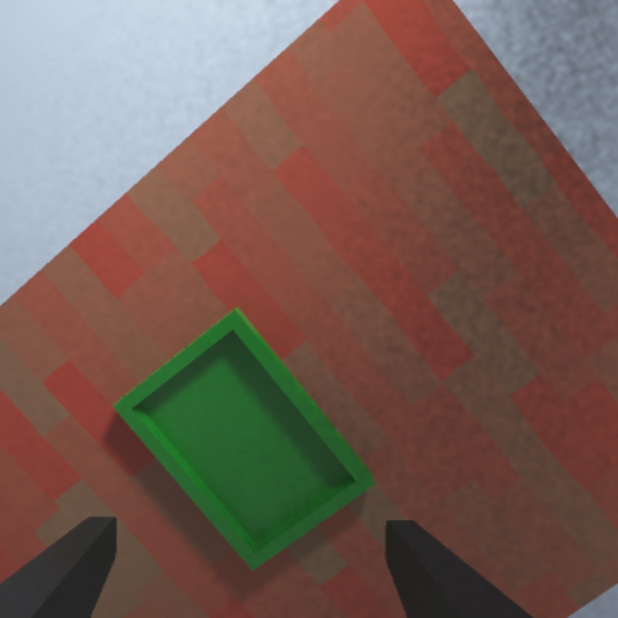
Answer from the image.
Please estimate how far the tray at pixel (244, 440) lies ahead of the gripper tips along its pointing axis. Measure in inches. 4.4 in
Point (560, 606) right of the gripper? yes
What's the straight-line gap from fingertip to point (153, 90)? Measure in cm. 19.5 cm
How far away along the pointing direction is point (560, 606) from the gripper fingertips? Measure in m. 0.114 m
